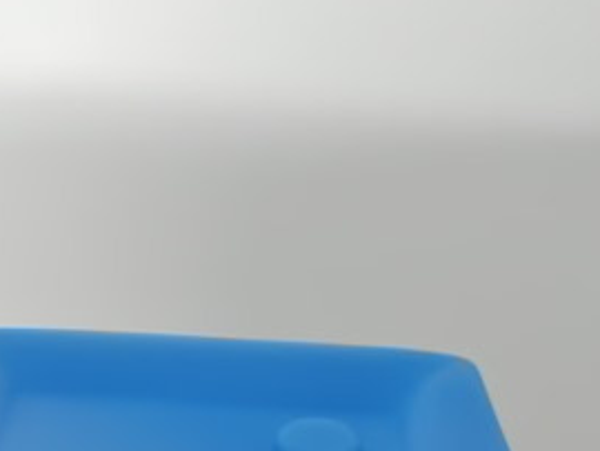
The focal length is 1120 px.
Query: please estimate depth for pixel <552, 429>
Give it in inches.
Result: 7.6 in
Query: What depth would a depth sensor at the camera report for pixel <276, 136>? Give it in inches.
Result: 7.0 in
Query: What's the distance from my viewpoint to pixel <527, 325>? Give it in inches.
Result: 7.4 in
